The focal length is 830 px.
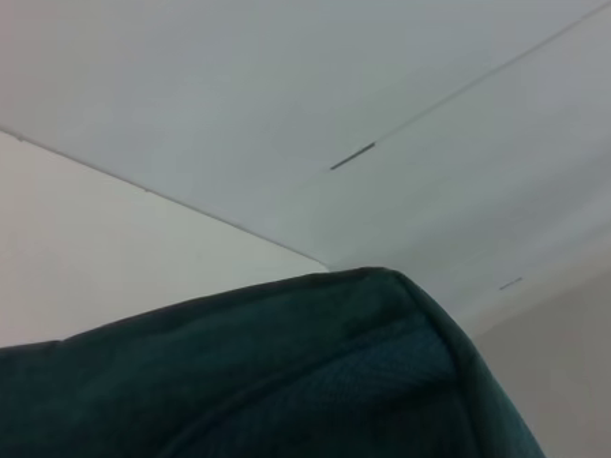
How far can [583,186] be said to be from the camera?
103.9cm

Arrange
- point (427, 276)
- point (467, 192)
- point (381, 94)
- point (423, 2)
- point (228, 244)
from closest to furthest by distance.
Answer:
point (423, 2) → point (381, 94) → point (228, 244) → point (467, 192) → point (427, 276)

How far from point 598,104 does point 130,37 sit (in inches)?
20.50

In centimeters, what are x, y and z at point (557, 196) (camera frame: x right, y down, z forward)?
(31.4, -4.0, 104.0)

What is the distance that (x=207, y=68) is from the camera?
50.7cm

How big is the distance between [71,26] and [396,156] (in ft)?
1.211

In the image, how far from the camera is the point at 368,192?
78.8 cm

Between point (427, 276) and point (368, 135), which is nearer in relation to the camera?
point (368, 135)

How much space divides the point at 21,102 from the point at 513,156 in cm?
53.3

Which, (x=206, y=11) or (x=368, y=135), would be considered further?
(x=368, y=135)

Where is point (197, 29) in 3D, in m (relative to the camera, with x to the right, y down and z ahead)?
(-0.061, -0.113, 0.469)

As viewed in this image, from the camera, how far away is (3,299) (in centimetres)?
42.1

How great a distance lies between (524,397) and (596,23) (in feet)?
3.729

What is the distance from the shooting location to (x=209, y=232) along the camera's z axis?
0.685 m

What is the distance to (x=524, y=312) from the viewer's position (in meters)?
1.679

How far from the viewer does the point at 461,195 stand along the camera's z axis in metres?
0.898

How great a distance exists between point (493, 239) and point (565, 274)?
470 mm

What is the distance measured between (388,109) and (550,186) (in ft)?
1.349

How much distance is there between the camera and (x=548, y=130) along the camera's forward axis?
82.6cm

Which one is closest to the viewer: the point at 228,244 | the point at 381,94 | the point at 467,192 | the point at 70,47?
the point at 70,47

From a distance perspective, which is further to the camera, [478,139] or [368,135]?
[478,139]

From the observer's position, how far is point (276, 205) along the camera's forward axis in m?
0.731

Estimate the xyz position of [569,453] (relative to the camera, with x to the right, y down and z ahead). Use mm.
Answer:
(507, 431, 1609)
